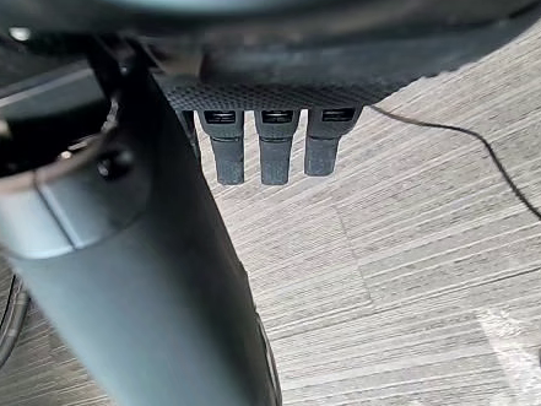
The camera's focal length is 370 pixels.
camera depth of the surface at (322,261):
0.738 metres
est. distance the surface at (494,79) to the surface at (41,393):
1.452 metres
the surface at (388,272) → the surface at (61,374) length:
1.025 metres
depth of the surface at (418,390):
0.631 metres
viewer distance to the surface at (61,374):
1.085 metres
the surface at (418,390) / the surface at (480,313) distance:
0.166 metres
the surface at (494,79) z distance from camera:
0.631 metres
